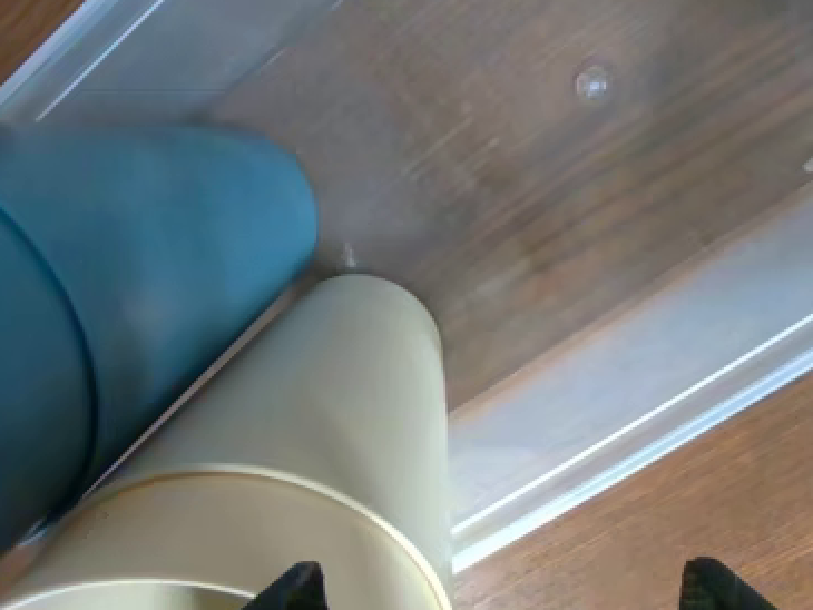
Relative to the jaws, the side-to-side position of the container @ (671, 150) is 2.4 in right.
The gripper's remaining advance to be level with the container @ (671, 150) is 8.3 in.
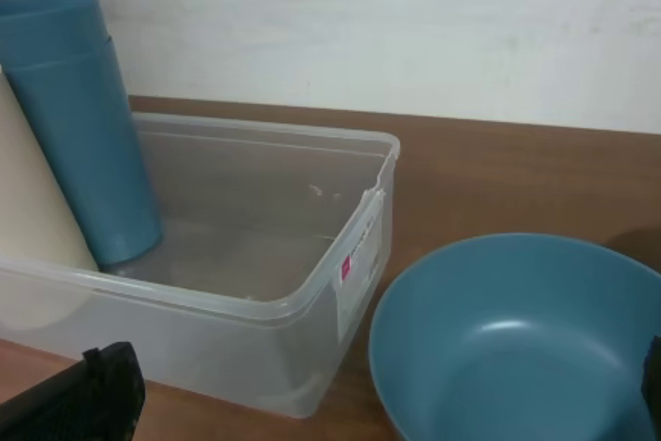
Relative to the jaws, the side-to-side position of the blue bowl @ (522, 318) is 3.5 in right.
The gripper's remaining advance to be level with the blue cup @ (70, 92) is 9.8 in.
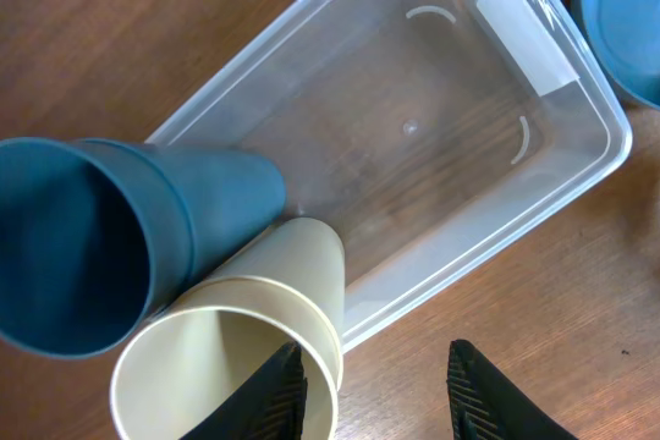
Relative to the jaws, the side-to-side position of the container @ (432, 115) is 1.7 in right.
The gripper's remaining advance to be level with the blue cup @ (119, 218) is 5.3 in.
